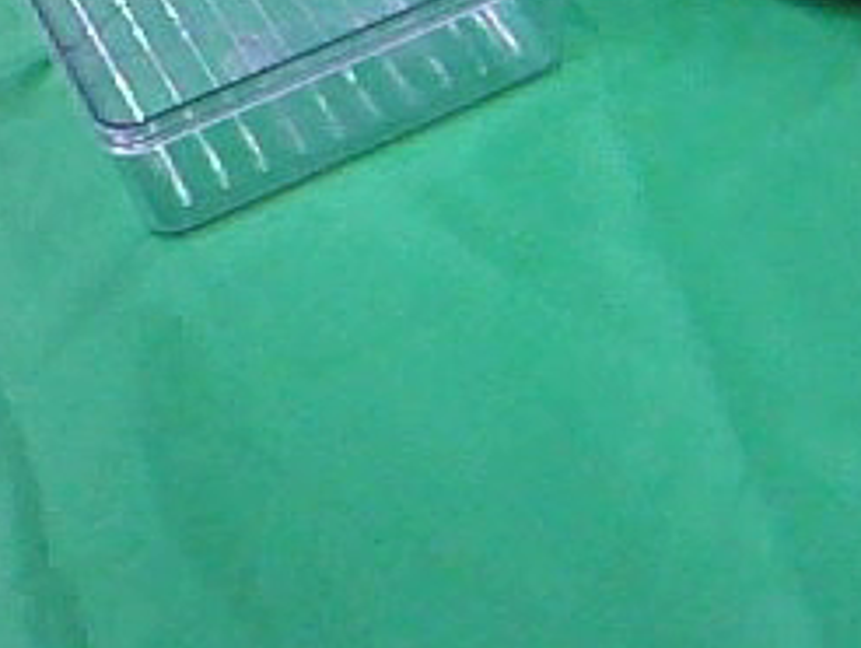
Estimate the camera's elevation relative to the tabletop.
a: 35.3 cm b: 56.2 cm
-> a: 35.3 cm
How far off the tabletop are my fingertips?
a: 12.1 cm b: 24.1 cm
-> b: 24.1 cm
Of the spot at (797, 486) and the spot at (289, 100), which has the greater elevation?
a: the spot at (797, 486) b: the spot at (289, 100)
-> b: the spot at (289, 100)
